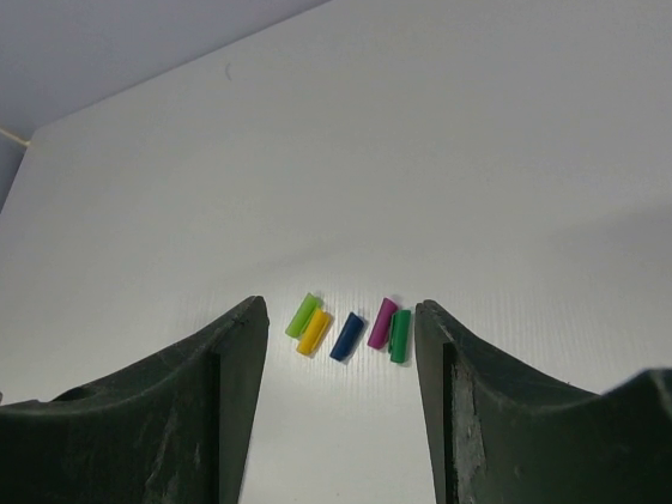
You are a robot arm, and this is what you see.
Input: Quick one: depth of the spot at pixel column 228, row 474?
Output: The camera is 104 millimetres from the spot at pixel column 228, row 474.
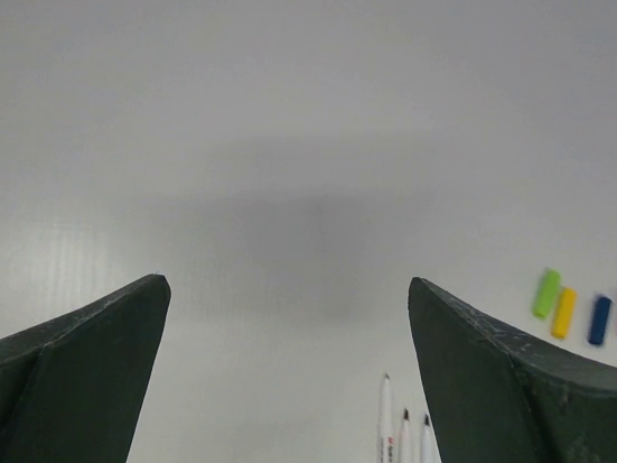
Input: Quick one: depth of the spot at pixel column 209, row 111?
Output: The camera is 353 millimetres from the spot at pixel column 209, row 111.
